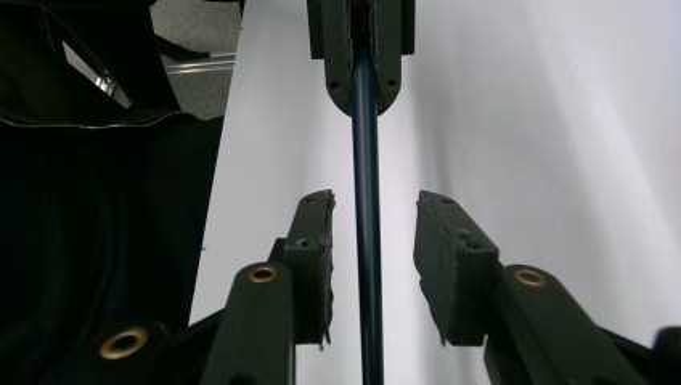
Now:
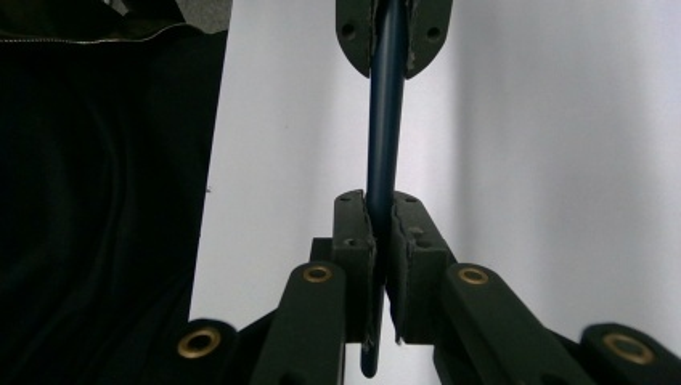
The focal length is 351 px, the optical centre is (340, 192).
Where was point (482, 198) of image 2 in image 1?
hidden
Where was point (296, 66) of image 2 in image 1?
[285, 138]
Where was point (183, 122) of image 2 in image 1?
[179, 195]
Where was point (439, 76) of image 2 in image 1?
[408, 141]
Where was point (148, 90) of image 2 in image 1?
[147, 167]
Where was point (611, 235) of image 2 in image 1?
[571, 266]
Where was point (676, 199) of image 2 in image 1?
[619, 233]
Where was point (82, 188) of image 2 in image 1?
[77, 257]
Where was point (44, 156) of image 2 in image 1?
[44, 227]
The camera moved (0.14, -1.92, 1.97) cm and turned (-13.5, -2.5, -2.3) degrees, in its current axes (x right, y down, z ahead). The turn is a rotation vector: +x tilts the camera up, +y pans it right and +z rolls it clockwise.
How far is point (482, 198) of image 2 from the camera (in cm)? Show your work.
Same point in image 1: hidden, so can't triangulate
Depth by eye ≈ 18.1 cm
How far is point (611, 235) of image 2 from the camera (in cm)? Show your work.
Same point in image 1: (571, 266)
Lens distortion: small
Corrected for the turn = (571, 266) rotated by (13.5, 2.5, 2.3) degrees = (586, 193)
Disparity in y = 193 − 235 = -42 px
Pixels from centre = 193 − 192 = 1 px
Depth = (focal length × move down − pixels from centre × move ahead) ÷ disparity = (351 × (-1.92) − 1 × 1.97) ÷ (-42) = (-673.92 − 1.97) ÷ (-42) = -675.89 ÷ (-42) = 16.1 cm
